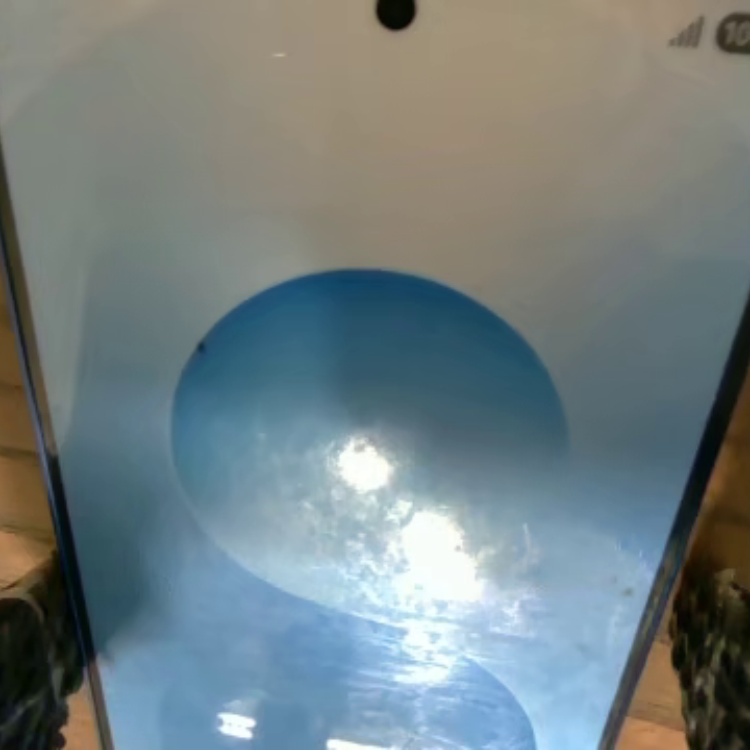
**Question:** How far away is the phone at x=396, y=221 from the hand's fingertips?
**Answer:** ~5.7 cm.

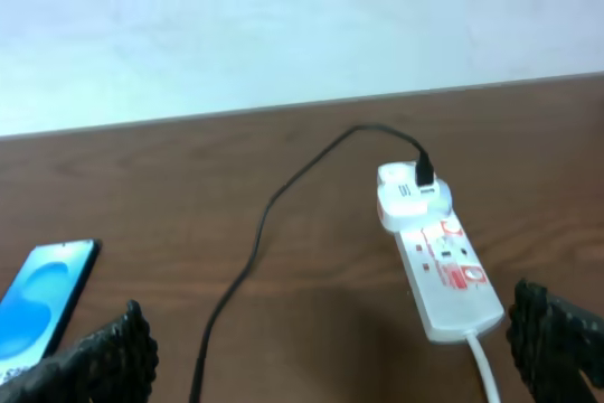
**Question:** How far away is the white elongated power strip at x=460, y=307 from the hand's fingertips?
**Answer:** ~24.0 cm.

